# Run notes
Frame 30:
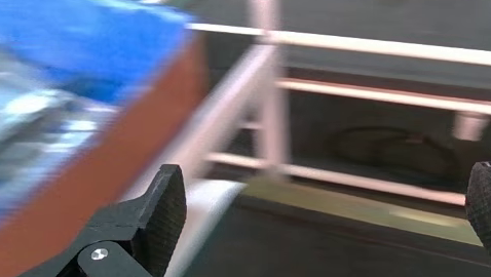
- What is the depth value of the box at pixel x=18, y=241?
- Roughly 0.242 metres from the viewpoint.
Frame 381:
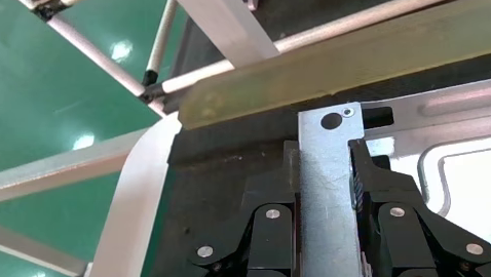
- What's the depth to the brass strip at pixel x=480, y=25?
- Maybe 0.214 metres.
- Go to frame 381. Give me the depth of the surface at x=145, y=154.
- The surface at x=145, y=154 sits about 0.375 metres away.
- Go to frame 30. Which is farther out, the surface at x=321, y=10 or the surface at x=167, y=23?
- The surface at x=321, y=10, it's more distant.
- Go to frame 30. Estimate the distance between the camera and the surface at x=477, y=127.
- 1.352 metres, roughly.
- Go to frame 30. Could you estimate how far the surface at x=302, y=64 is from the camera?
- The depth is 1.026 metres.
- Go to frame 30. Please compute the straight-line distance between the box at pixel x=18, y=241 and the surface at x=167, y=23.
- I'd say 0.222 metres.
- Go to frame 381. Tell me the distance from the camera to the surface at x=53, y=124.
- Close to 1.556 metres.
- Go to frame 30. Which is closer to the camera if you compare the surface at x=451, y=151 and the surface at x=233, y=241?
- Should be the surface at x=233, y=241.
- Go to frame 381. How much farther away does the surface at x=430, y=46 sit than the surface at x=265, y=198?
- 0.094 metres farther.
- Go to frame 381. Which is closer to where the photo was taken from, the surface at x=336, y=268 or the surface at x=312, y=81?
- The surface at x=336, y=268 is closer to the camera.
